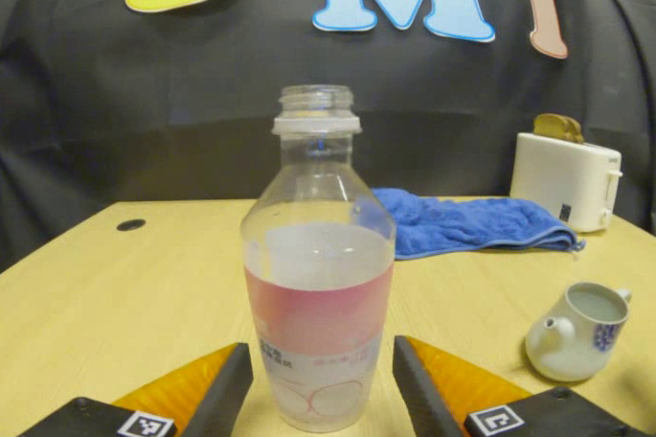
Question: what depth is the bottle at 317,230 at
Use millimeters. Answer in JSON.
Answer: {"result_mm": 103}

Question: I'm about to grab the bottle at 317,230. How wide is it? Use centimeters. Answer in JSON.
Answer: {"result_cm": 5.6}

